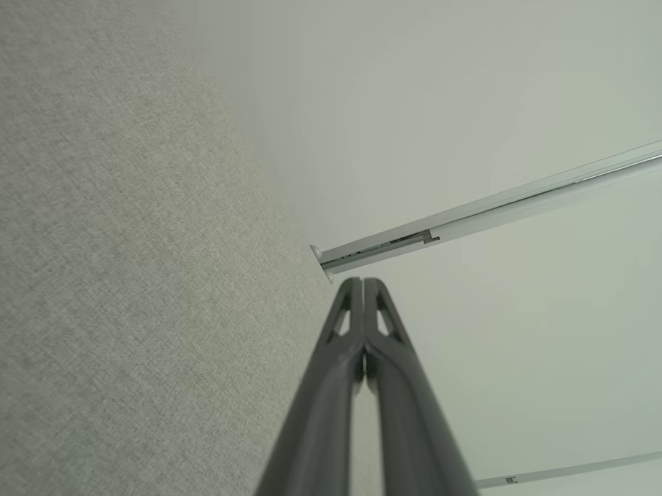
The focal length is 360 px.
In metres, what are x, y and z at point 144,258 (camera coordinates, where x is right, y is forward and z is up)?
(-0.104, 0.210, -0.006)

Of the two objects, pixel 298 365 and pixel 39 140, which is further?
pixel 298 365

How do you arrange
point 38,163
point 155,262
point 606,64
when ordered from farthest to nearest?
point 606,64, point 155,262, point 38,163

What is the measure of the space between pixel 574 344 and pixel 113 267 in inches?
41.04

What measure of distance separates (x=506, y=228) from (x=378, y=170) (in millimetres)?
310

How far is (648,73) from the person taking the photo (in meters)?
0.57

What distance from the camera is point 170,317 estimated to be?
0.21 m

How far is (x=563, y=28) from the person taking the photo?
57.1 cm

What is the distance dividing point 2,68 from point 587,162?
2.720 feet

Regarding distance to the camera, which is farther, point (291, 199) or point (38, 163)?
point (291, 199)

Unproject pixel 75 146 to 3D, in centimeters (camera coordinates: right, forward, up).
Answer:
(-13.2, 19.7, 5.2)

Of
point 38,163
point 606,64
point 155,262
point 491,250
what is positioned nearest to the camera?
point 38,163

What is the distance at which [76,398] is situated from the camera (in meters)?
0.15

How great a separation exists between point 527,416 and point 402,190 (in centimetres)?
83.4

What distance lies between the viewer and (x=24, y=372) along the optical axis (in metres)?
0.14

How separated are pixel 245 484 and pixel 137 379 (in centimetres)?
9.6

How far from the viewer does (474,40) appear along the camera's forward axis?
1.998ft

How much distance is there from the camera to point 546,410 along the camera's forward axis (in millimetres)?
997

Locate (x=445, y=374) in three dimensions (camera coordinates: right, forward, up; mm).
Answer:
(328, 983, -365)

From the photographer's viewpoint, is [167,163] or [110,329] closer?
[110,329]

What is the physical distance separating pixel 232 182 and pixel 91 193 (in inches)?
5.65

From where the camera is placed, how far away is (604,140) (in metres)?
0.64

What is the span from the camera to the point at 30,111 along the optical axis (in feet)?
0.60
